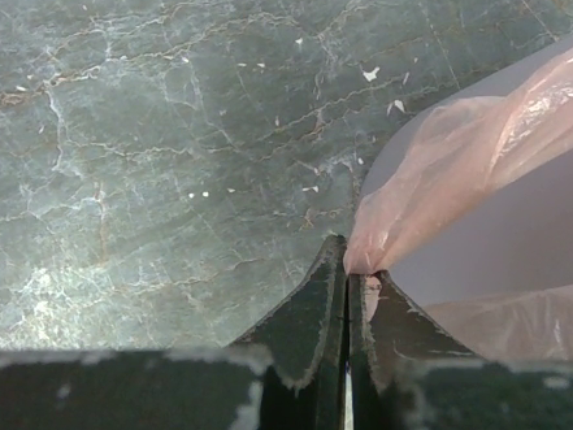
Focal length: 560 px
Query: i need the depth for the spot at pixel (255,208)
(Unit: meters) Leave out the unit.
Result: 0.31
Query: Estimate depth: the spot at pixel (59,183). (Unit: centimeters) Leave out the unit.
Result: 29
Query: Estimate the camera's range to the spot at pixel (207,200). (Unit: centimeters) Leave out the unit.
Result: 31
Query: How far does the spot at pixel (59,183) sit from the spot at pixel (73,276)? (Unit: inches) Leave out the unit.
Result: 2
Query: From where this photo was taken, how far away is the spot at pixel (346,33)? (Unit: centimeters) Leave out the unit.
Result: 32
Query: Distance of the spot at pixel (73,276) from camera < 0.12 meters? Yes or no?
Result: No
